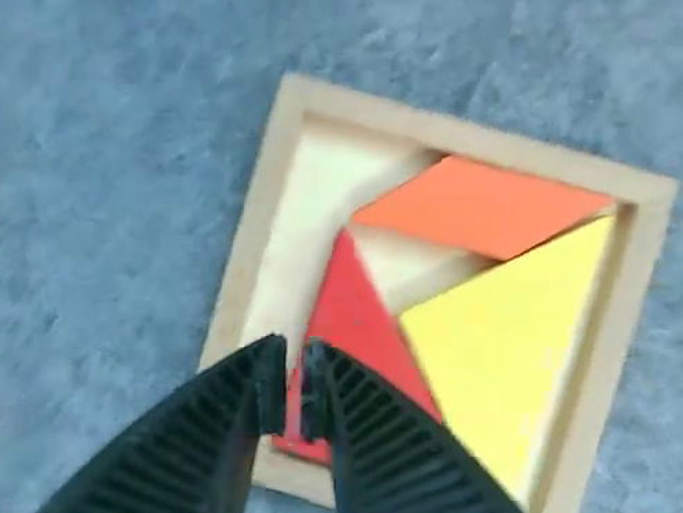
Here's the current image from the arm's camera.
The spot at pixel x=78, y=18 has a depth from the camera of 197mm.
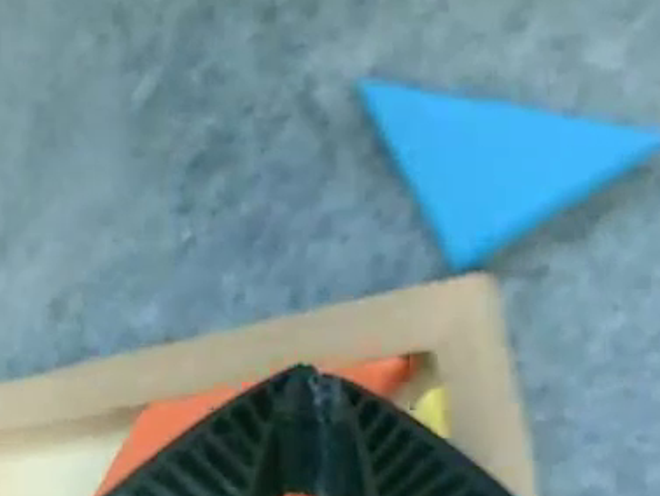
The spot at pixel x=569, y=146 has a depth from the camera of 125mm.
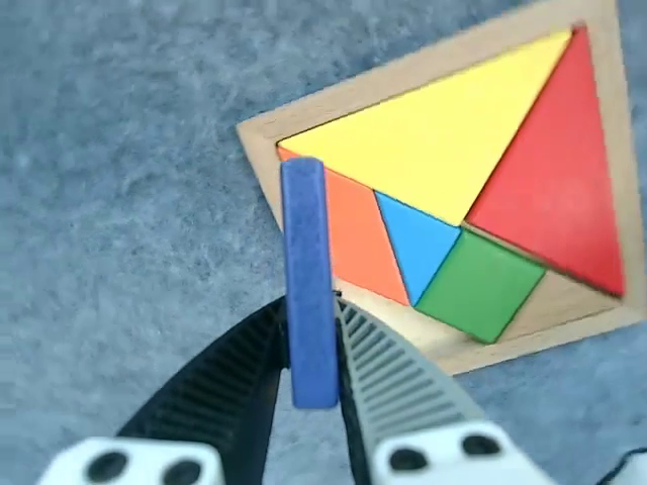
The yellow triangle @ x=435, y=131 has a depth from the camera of 154mm.
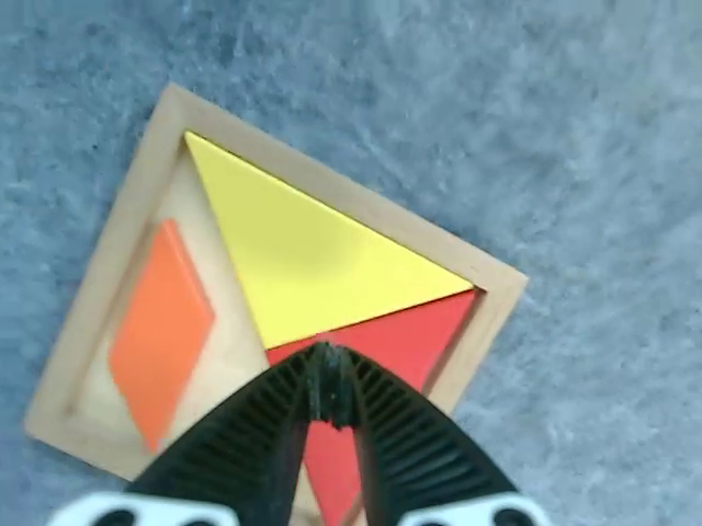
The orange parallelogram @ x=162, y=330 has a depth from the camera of 167mm.
